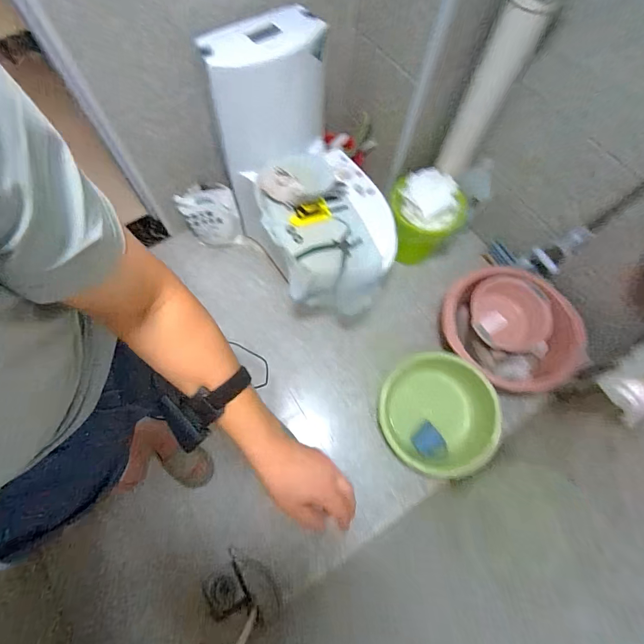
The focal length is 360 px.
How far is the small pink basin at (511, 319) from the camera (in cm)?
122.0
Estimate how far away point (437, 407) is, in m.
1.032
